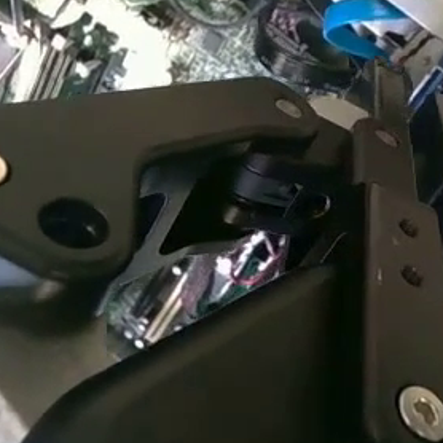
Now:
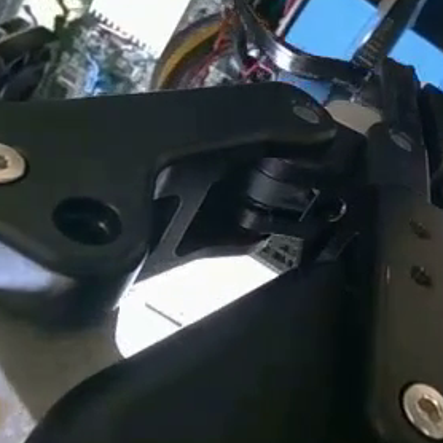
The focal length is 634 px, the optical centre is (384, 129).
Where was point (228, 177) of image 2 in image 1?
on the gripper
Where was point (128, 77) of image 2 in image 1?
hidden
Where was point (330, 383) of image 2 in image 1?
on the gripper
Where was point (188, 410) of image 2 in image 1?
on the gripper
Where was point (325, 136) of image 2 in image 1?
on the gripper
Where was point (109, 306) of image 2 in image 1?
on the gripper
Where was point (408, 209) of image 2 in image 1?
on the gripper
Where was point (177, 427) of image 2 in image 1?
on the gripper
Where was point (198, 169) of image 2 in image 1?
on the gripper
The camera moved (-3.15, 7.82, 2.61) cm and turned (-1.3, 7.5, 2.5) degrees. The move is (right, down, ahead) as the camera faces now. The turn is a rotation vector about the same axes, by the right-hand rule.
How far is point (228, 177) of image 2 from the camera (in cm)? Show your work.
In image 1: it moves with the camera, so can't triangulate
Depth by eye ≈ 10.5 cm
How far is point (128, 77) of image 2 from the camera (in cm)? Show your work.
In image 1: hidden, so can't triangulate
Depth by eye ≈ 36.2 cm
